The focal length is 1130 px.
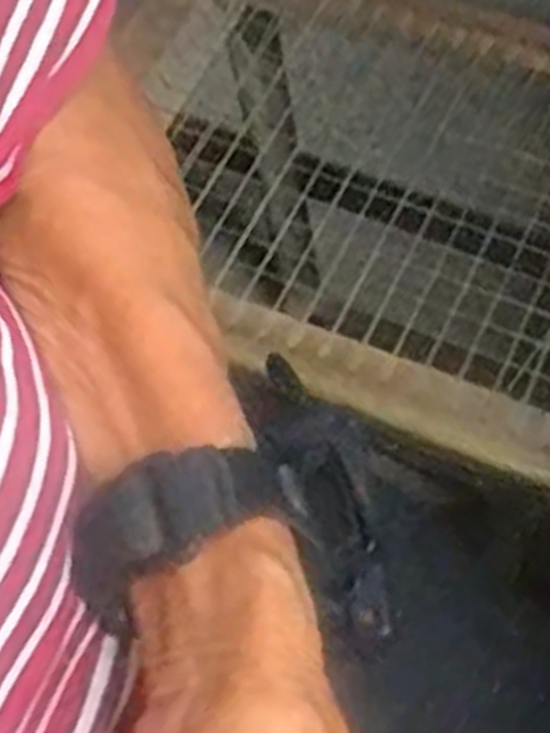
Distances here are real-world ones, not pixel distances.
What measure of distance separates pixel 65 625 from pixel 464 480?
0.798ft

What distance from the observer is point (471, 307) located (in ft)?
1.666

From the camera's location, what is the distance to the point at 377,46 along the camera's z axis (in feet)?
1.881

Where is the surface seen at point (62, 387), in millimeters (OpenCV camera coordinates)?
(-55, 5, 301)

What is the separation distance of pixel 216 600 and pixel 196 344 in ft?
0.217

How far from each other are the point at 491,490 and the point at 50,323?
0.802 feet

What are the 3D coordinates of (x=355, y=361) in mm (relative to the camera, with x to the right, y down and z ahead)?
(36, -2, 503)

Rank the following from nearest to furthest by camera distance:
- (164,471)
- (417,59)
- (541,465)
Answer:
(164,471) → (541,465) → (417,59)

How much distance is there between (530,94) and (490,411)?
170 mm

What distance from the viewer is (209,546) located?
0.884 ft

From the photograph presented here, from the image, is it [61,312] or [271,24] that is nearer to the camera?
[61,312]

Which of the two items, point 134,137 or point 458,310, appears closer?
point 134,137

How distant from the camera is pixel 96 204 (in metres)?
0.306

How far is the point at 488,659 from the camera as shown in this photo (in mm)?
512

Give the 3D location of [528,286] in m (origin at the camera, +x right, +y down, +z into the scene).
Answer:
(0.115, -0.036, 0.506)

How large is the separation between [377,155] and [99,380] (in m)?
0.297

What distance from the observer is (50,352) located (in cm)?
30.4

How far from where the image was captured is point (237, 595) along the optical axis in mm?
262

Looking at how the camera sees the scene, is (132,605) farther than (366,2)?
No

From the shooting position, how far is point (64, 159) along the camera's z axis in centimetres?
31.1

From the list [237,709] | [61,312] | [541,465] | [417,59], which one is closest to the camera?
[237,709]

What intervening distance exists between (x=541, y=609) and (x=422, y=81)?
264 mm

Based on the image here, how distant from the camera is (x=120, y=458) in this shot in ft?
0.956
